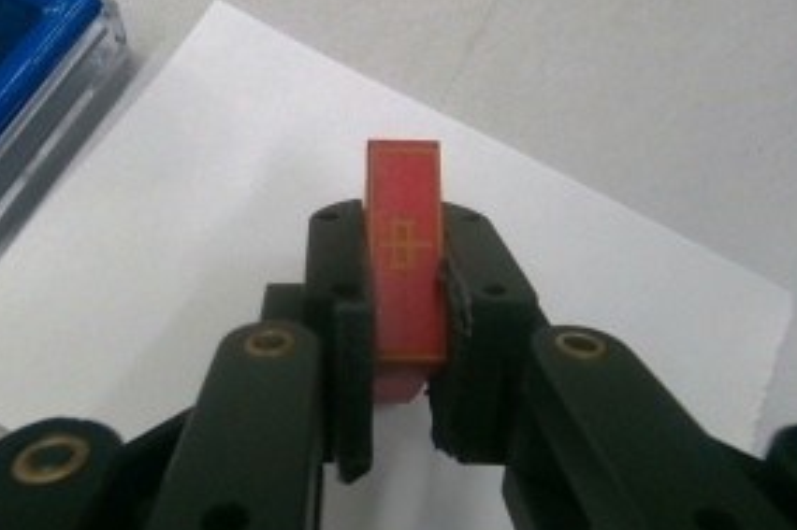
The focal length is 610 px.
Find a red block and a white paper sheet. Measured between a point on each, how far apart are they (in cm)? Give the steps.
Red block: at (402, 161), depth ≈ 10.6 cm
White paper sheet: at (141, 262), depth ≈ 12.3 cm
Gap across the image ≈ 5.4 cm
Depth gap = 12.3 − 10.6 = 1.7 cm
Total distance = √(gap across the image² + depth gap²) = √(5.4² + 1.7²) = 5.7 cm
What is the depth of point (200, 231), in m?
0.126
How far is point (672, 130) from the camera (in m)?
0.146
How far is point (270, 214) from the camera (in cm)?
12.8
